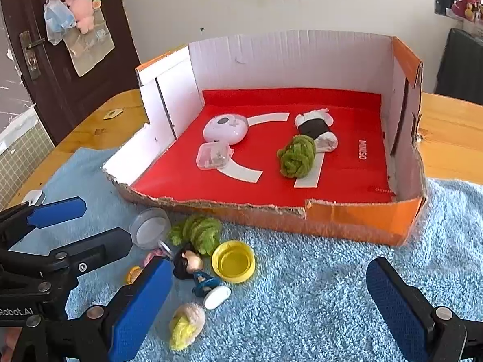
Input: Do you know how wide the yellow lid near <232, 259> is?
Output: 3.2 centimeters
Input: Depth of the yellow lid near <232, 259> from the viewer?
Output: 17.9 centimeters
